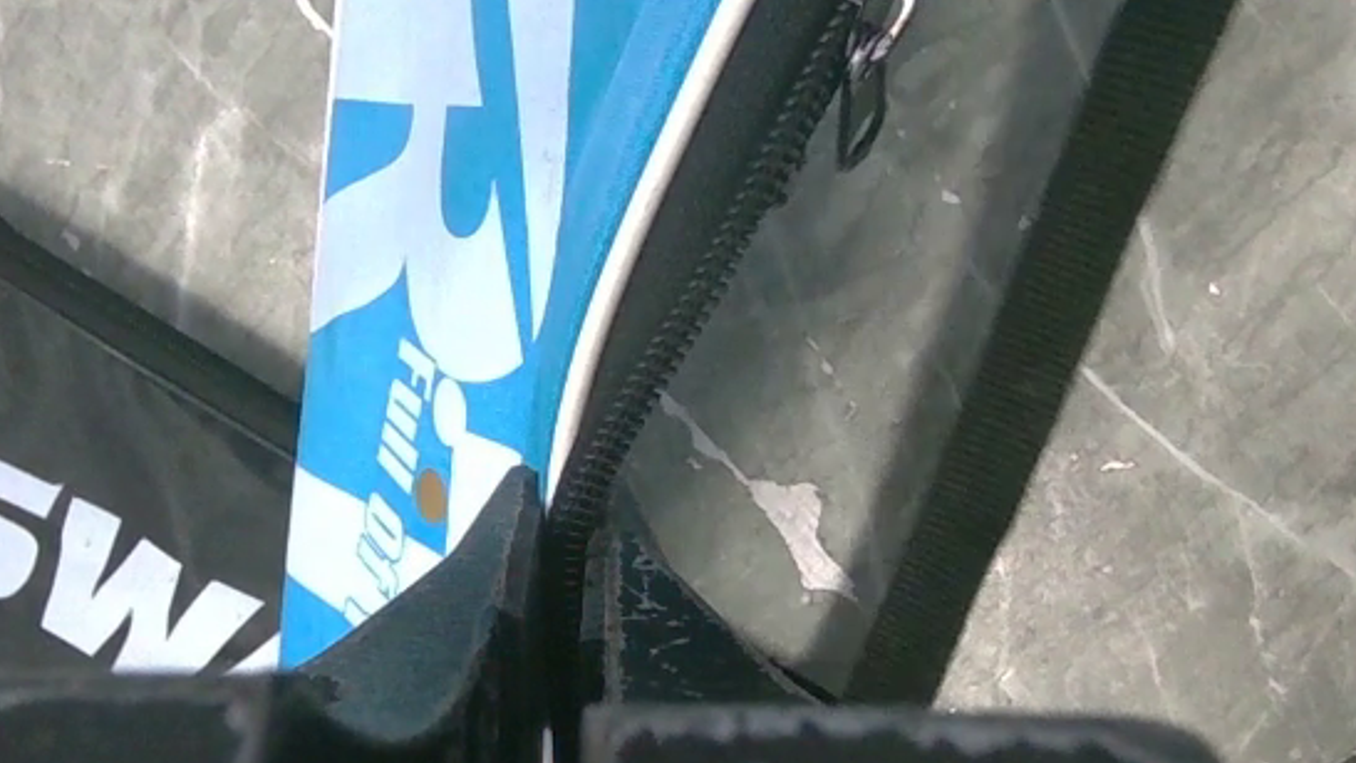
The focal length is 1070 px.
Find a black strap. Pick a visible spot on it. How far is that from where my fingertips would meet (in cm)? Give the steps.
Where the fingertips would meet: at (577, 492), depth ≈ 14.9 cm
Black strap: at (935, 588), depth ≈ 26.7 cm
Forward = object depth - fingertip depth = 26.7 - 14.9 = 11.8 cm
Right of the fingertips ≈ 8.5 cm
Down from the fingertips ≈ 3.8 cm
Total distance = √(forward² + right² + down²) = √(11.8² + 8.5² + 3.8²) = 15.0 cm
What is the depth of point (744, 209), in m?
0.109
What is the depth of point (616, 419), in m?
0.117
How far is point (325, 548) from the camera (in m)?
0.257
